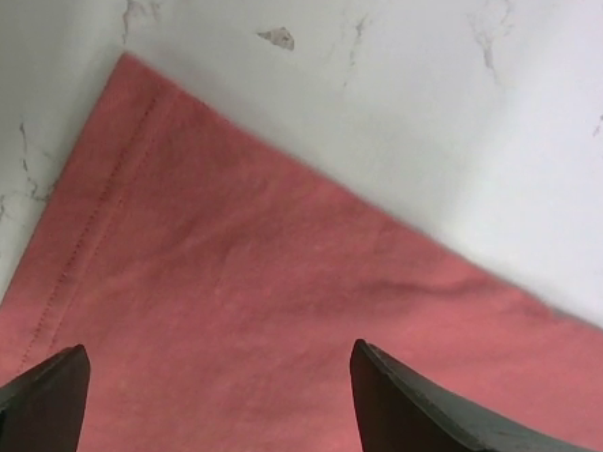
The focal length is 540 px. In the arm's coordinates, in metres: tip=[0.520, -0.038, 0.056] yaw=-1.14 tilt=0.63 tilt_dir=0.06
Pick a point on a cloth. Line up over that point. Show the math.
Cloth: at (217, 274)
Spot straight below the gripper: (189, 310)
Error right in the image ~ 0.009 m
Error up in the image ~ 0.012 m
Image right, in the arm's axes = (cos(yaw), sin(yaw)) = (cos(-1.14), sin(-1.14)) = (0.418, -0.909)
Image up, in the arm's axes = (-sin(yaw), cos(yaw)) = (0.909, 0.418)
Move = error right * image right + error up * image up = 0.009 * (0.418, -0.909) + 0.012 * (0.909, 0.418) = (0.015, -0.003) m
New position = tip + move = (0.520, -0.038) + (0.015, -0.003) = (0.535, -0.041) m
Distance to move = sqrt(0.015**2 + (-0.003)**2) = 0.015 m
Already lined up (within 0.02 m)? 0.015 < 0.02, so yes
